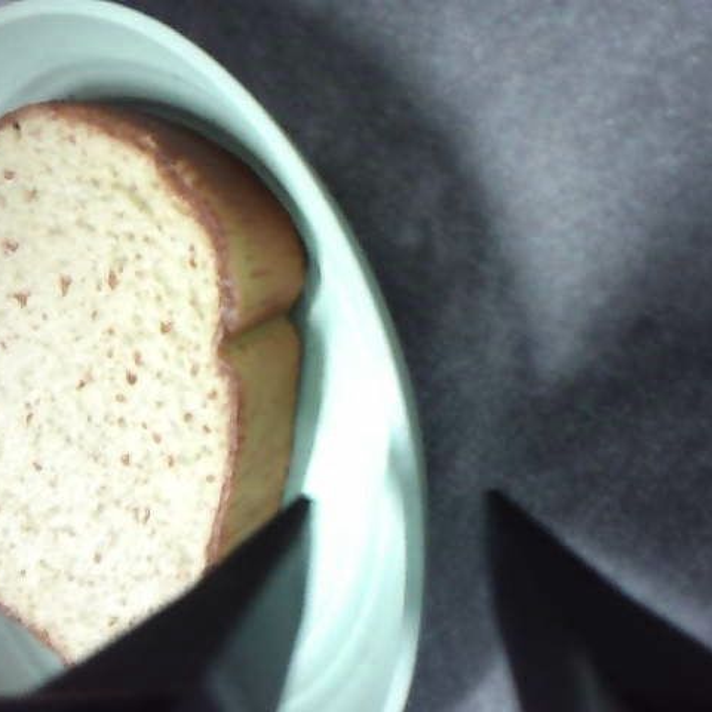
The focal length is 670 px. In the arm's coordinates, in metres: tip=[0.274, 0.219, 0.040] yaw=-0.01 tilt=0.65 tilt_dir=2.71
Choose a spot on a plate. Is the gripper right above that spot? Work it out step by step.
Plate: pixel (373, 447)
Going straight down, the gripper lands at: (437, 496)
Gap right in the image ~ -0.011 m
Gap up in the image ~ 0.010 m
Image right, in the arm's axes = (cos(yaw), sin(yaw)) = (cos(-0.01), sin(-0.01)) = (1.000, -0.010)
Image up, in the arm's axes = (-sin(yaw), cos(yaw)) = (0.010, 1.000)
Move = gap right * image right + gap up * image up = -0.011 * (1.000, -0.010) + 0.010 * (0.010, 1.000) = (-0.011, 0.010) m
Target = tip + move = (0.274, 0.219) + (-0.011, 0.010) = (0.263, 0.229) m
Distance to move = sqrt((-0.011)**2 + 0.010**2) = 0.015 m
Lined up (within 0.02 m)? 0.015 < 0.02, so yes
